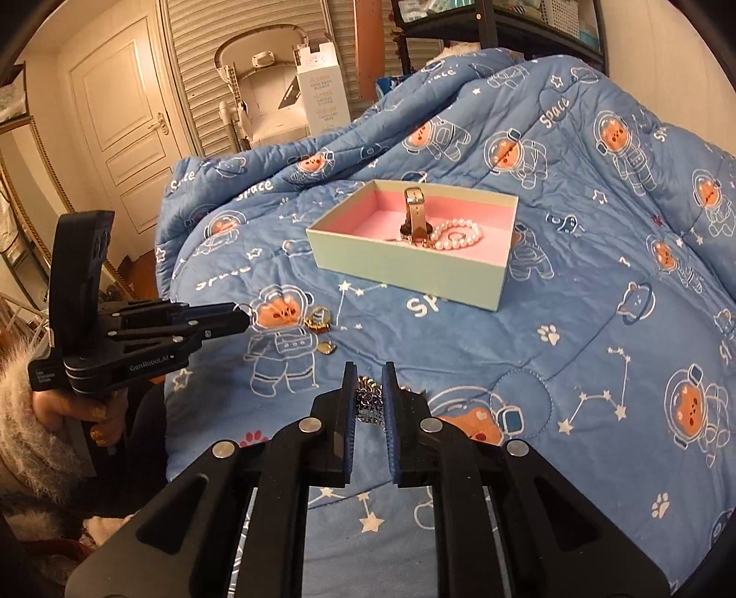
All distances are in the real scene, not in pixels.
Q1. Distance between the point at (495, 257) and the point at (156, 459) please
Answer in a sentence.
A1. The direct distance between the point at (495, 257) and the point at (156, 459) works out to 39.1cm.

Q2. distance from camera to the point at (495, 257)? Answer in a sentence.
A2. Seen from the camera, the point at (495, 257) lies at a depth of 28.4cm.

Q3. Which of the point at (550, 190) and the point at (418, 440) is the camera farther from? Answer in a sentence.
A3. Between the point at (418, 440) and the point at (550, 190), the one that lies farther from the camera is the point at (550, 190).

